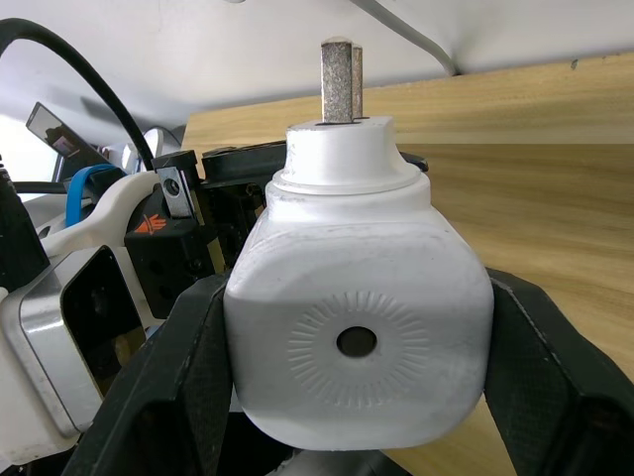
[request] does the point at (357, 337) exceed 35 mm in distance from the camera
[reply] Yes
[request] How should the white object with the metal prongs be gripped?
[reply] By its plastic sides, keeping the prongs clear
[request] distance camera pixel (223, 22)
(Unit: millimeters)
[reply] 336
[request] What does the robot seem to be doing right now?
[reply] Holding a white plug-like object
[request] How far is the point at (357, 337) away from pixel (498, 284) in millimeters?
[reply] 33
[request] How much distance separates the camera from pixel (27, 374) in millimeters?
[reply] 92
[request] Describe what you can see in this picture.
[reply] A white plastic plug-like object with metal prongs pointing up is held between two dark gripper fingers. Behind it is a light wood-grain surface meeting a white wall, with a pale cord running along the wall. On the left there is some black, white and silver equipment, including a black part with a red hand symbol.
